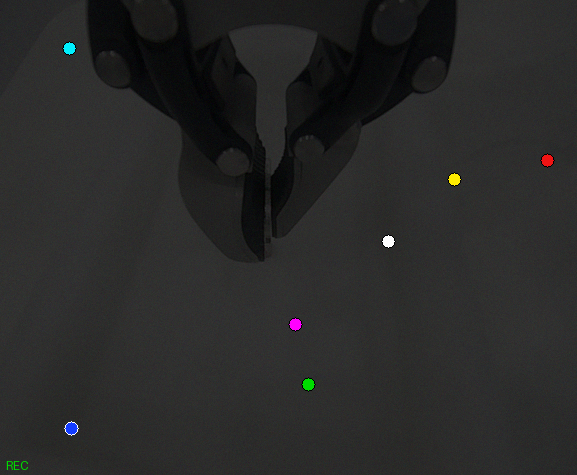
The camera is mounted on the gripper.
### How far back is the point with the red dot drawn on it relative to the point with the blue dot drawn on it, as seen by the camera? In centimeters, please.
around 4.5 cm

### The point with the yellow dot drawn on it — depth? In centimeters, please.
around 20.6 cm

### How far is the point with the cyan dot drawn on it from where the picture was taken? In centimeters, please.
around 31.8 cm

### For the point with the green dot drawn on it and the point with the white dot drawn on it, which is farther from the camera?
the point with the white dot drawn on it

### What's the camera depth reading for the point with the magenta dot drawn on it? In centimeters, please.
around 17.1 cm

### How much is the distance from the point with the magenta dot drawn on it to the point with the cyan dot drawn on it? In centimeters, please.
around 36.5 cm

